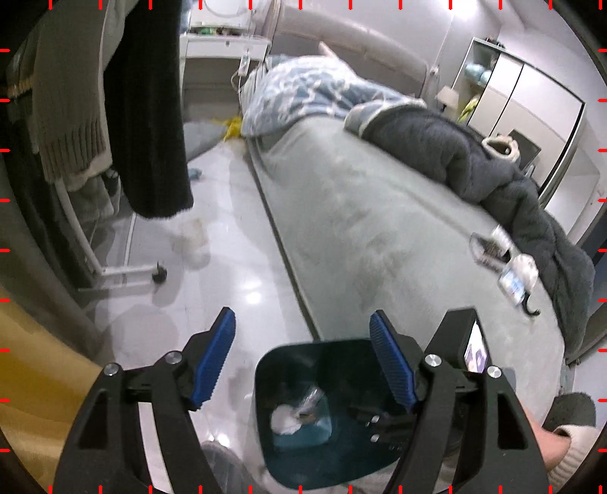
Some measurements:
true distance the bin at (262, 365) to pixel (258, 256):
51 centimeters
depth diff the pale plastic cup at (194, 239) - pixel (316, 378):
24 centimeters
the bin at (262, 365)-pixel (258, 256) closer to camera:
the bin at (262, 365)
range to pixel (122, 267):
51 centimeters
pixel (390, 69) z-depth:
138 centimeters
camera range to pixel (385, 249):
35 centimeters
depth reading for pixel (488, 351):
14 centimeters
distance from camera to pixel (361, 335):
38 centimeters
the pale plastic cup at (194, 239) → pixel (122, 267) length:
27 centimeters
